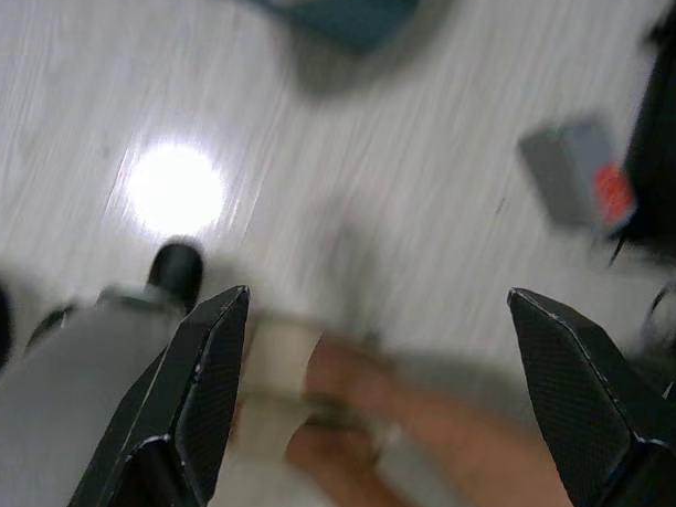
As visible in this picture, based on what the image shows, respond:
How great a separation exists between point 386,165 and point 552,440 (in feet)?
2.009

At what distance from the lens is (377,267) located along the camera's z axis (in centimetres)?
69.7

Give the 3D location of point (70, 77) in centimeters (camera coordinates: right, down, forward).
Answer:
(-35.1, -23.1, 58.5)

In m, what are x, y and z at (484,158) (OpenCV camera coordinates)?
(0.232, -0.151, 0.703)

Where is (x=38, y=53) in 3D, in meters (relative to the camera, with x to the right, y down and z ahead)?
(-0.384, -0.256, 0.572)

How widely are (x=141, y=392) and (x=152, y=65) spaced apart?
0.625 meters

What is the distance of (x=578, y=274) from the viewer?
0.761 meters

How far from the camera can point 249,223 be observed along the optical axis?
2.137 ft

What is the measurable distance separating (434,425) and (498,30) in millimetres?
598

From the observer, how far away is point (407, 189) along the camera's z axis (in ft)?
2.259

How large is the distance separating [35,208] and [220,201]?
240 millimetres

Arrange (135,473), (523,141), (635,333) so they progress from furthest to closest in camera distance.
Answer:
(635,333), (523,141), (135,473)

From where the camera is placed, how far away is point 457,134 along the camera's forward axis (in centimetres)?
69.2

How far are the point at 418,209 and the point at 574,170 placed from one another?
22.6 cm

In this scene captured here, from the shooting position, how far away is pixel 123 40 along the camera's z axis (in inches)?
22.74

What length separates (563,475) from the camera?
3.42 inches

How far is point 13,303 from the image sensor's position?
0.607 meters

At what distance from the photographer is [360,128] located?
0.662 meters

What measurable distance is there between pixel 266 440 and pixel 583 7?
860 mm

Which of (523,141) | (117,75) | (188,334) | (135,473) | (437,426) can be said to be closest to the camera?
(135,473)

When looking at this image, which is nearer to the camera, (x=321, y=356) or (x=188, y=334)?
(x=188, y=334)

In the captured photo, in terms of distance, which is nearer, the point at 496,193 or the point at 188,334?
the point at 188,334
